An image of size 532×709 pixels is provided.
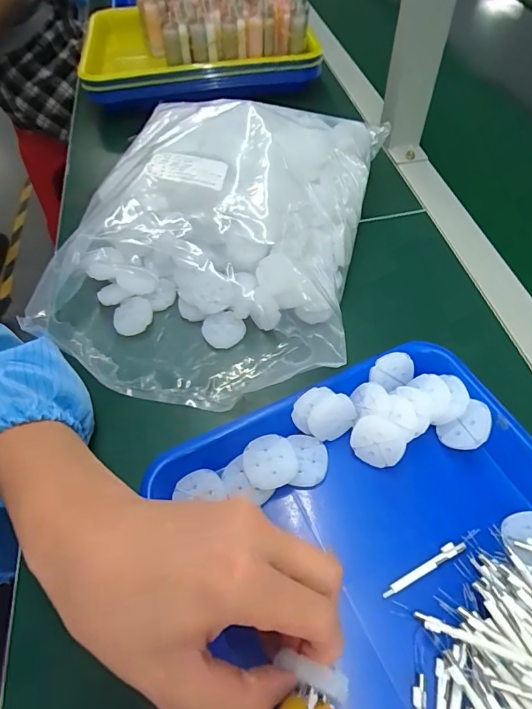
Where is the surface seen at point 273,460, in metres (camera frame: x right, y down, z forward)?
(0.005, 0.072, 0.290)

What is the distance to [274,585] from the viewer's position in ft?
0.565

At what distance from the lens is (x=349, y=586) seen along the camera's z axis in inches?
10.04

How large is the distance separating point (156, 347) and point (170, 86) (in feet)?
1.477

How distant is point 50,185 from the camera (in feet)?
4.283

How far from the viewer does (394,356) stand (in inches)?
12.21

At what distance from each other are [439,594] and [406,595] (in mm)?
18

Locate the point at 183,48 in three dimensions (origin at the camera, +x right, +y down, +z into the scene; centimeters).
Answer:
(-12.7, -47.1, 65.2)

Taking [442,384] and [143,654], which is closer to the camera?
[143,654]

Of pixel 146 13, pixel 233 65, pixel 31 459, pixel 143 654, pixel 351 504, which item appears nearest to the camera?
pixel 143 654

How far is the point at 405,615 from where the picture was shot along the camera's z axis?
243 millimetres

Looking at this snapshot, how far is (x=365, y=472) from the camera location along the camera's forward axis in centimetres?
29.4

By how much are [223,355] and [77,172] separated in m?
0.556

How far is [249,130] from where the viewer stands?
15.31 inches

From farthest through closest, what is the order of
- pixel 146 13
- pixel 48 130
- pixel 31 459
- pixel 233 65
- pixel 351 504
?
pixel 48 130
pixel 146 13
pixel 233 65
pixel 351 504
pixel 31 459

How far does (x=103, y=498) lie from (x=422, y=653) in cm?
19.3

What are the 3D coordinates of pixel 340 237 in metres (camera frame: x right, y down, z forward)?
(0.066, -0.103, 0.373)

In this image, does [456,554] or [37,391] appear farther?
[37,391]

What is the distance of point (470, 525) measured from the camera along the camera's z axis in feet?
0.880

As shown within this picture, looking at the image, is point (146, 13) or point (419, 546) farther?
point (146, 13)

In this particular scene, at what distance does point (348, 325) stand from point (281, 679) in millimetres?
264

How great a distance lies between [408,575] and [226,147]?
0.351 metres

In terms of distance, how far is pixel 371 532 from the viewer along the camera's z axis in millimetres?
273
